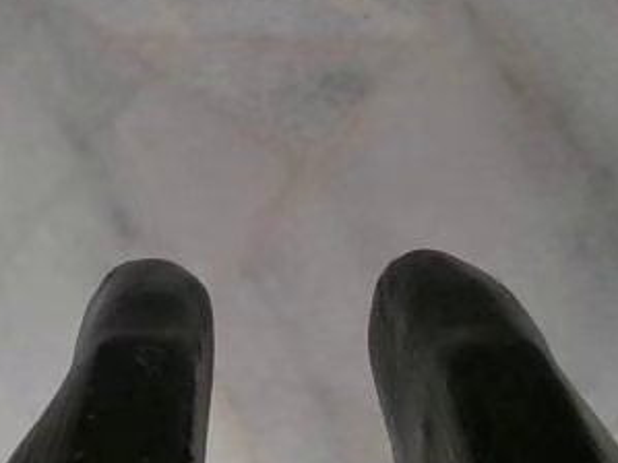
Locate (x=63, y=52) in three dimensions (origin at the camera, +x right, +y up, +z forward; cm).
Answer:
(-21.2, 15.3, 71.8)

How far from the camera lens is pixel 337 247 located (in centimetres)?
67.8

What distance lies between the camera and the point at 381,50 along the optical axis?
69.5cm

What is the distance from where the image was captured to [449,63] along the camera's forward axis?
27.22 inches

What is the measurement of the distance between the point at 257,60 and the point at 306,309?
0.208 m

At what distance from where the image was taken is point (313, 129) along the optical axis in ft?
2.267

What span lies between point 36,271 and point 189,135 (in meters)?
0.171

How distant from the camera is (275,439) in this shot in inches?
26.06

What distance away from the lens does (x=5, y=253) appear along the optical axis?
0.697m

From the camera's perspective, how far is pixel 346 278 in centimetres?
67.5

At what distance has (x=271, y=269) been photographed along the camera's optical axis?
2.229 feet

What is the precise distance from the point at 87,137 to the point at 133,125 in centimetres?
4.1

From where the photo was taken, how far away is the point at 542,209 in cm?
67.4

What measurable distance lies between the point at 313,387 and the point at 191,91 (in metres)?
0.261

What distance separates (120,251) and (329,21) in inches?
10.01

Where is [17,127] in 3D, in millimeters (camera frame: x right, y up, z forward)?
(-250, 89, 712)

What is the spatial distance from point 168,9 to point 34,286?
0.851 ft

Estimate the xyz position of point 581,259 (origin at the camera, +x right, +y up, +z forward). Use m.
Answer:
(0.208, -0.022, 0.668)
